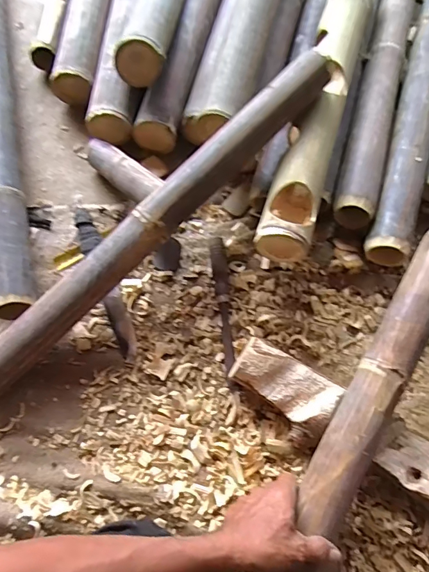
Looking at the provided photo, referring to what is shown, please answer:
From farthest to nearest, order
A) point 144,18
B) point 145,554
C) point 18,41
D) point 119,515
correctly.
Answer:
point 18,41, point 144,18, point 119,515, point 145,554

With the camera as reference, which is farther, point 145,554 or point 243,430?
point 243,430

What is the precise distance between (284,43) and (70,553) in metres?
0.849

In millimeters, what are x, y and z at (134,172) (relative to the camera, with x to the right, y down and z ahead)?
(-119, -167, 655)

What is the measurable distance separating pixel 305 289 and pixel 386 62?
42.6 centimetres

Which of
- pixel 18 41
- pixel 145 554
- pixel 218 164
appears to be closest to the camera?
pixel 145 554

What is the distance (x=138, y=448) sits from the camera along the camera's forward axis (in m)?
0.579

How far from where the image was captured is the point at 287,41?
2.721ft

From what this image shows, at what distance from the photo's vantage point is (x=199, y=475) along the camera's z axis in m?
0.570

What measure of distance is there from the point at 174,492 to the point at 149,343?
0.681 ft

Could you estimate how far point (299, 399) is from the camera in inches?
22.84

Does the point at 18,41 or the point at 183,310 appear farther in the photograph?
the point at 18,41

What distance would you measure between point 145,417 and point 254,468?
16.4cm

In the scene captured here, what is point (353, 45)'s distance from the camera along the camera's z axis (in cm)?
73.8

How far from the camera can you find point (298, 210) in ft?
2.184

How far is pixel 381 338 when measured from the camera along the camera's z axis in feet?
1.820

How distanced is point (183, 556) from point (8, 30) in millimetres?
951

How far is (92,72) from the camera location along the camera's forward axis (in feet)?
2.509

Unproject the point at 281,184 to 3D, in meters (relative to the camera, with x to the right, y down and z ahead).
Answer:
(0.092, -0.141, 0.626)

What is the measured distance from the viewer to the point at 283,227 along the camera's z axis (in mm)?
584

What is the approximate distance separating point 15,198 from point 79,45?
12.29 inches

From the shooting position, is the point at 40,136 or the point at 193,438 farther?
the point at 40,136

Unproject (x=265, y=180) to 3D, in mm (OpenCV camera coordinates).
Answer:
(78, -160, 685)
